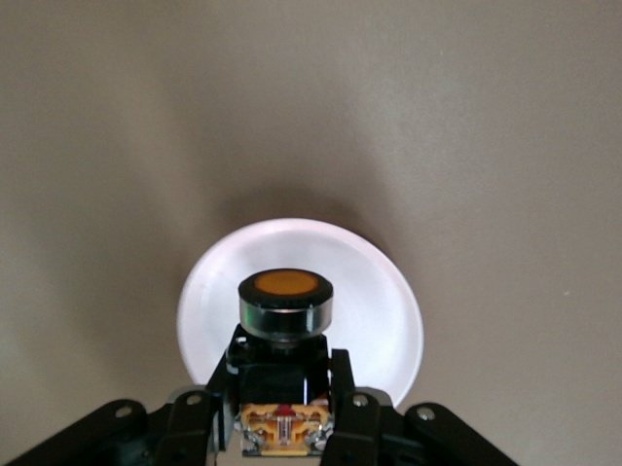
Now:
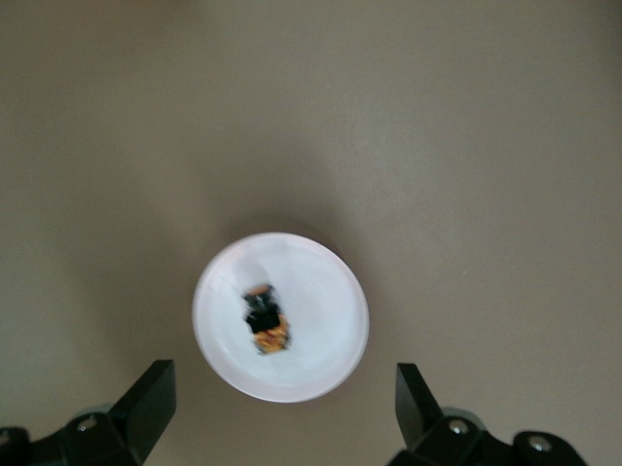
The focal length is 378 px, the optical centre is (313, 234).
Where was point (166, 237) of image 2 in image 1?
[144, 213]
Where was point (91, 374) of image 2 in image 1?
[47, 380]
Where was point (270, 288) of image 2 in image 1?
hidden
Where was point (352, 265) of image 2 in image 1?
[403, 268]
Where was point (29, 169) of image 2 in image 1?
out of view
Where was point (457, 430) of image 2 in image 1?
on the gripper
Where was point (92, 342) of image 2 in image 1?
[48, 342]
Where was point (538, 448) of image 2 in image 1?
on the gripper
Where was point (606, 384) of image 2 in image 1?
out of view
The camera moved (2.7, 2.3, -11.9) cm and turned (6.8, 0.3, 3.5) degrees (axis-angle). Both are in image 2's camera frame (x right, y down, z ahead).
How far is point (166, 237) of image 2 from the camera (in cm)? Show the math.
Same point in image 1: (144, 213)
Lens distortion: small
Corrected for the turn = (144, 213) rotated by (-6.8, -0.3, -3.5) degrees = (142, 268)
Disparity in y = 268 - 237 = 31 px
Pixels from centre = 268 - 234 = 34 px
Depth = (focal length * move down - pixels from centre * move ahead) / disparity = (378 * 2.3 - 34 * (-11.9)) / 31 = (869.4 - (-404.6)) / 31 = 1274 / 31 = 41.1 cm
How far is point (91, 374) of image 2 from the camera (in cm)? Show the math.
Same point in image 1: (47, 380)
Lens distortion: small
Corrected for the turn = (47, 380) rotated by (-6.8, -0.3, -3.5) degrees = (40, 452)
Disparity in y = 452 - 374 = 78 px
Pixels from centre = 452 - 234 = 218 px
Depth = (focal length * move down - pixels from centre * move ahead) / disparity = (378 * 2.3 - 218 * (-11.9)) / 78 = (869.4 - (-2594.2)) / 78 = 3463.6 / 78 = 44.4 cm
